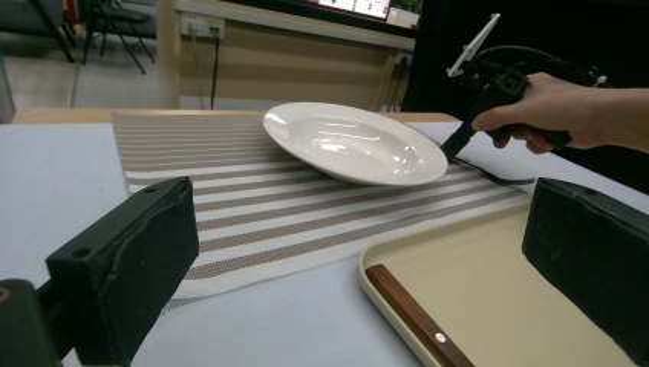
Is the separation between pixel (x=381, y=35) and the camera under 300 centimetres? yes
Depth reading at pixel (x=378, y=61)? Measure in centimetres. 193.9 centimetres
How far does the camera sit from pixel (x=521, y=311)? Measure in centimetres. 23.7 centimetres
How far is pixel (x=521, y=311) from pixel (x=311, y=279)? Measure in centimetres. 15.3 centimetres
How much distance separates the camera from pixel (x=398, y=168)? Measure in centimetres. 38.9 centimetres
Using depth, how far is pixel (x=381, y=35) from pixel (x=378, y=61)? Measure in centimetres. 15.7 centimetres
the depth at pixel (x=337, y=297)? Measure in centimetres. 21.5 centimetres
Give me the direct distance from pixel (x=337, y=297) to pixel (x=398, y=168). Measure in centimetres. 21.2 centimetres
